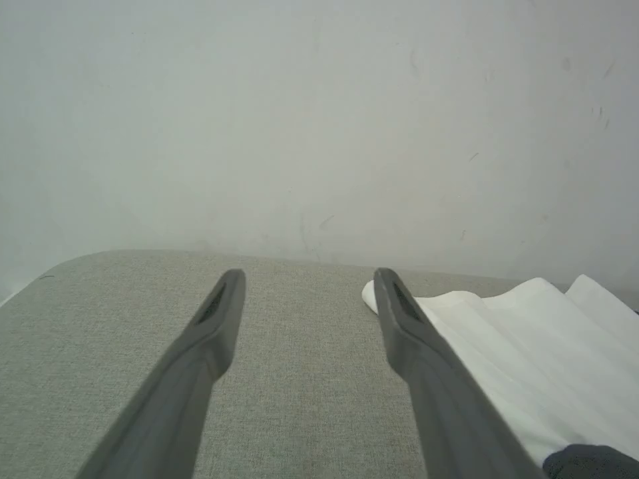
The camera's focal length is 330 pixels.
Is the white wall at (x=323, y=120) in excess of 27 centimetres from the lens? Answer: yep
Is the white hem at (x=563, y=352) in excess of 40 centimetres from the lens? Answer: nope
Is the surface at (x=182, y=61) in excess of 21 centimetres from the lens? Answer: yep
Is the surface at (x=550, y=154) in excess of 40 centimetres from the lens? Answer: yep
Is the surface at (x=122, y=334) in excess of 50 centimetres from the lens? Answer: nope
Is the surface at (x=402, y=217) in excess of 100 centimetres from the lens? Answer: nope
